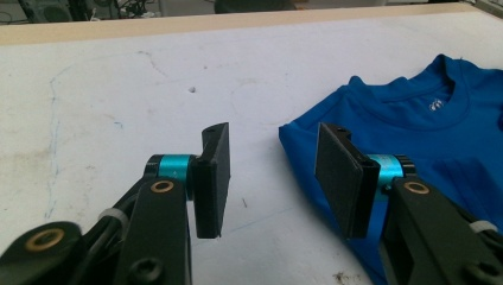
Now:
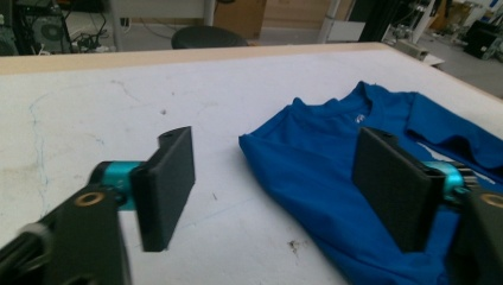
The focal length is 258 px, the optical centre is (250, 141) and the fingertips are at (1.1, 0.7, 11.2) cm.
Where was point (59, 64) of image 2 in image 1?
[90, 32]
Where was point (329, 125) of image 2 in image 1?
[395, 113]
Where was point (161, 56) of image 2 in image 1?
[198, 22]
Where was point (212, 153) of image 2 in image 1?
[246, 145]
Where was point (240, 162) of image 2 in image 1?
[278, 158]
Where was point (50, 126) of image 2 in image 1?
[68, 104]
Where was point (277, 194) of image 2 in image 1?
[320, 205]
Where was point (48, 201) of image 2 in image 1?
[55, 196]
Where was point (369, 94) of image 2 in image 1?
[450, 72]
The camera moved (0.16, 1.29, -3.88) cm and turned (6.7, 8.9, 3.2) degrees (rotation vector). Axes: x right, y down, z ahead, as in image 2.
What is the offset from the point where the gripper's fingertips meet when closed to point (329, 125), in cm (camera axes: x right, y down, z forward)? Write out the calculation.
Same point in image 1: (395, 113)
Lens distortion: small
Corrected for the turn = (395, 113) rotated by (-6.7, -8.9, -3.2) degrees = (345, 138)
Disparity in x = 345 - 329 = 16 px
Pixels from centre = 345 - 250 = 95 px
Depth = (focal length * move right - pixels from centre * move ahead) / disparity = (258 * 0.16 - 95 * (-3.88)) / 16 = (41.28 - (-368.6)) / 16 = 409.88 / 16 = 25.6 cm
Right of the camera = (x - centre x) * depth / focal length = (329 - 250) * 25.6 / 258 = 7.8 cm
Down from the camera = (y - centre y) * depth / focal length = (125 - 141) * 25.6 / 258 = -1.6 cm
From the fingertips = (right, down, depth) - fingertips = (7.8, -1.6, 25.6) - (1.1, 0.7, 11.2) = (6.7, -2.3, 14.4) cm
Between the fingers? no
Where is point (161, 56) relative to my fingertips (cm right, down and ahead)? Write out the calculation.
Same point in image 1: (198, 22)
Lens distortion: small
Corrected for the turn = (198, 22) rotated by (-6.7, -8.9, -3.2) degrees = (152, 57)
Disparity in x = 152 - 161 = -9 px, too small to triangulate
Estimated depth ~ 32.0 cm
Right of the camera ~ -11.1 cm
Down from the camera ~ -10.7 cm
From the fingertips = (right, down, depth) - fingertips = (-11.1, -10.7, 32.0) - (1.1, 0.7, 11.2) = (-12.2, -11.4, 20.8) cm
Between the fingers? no
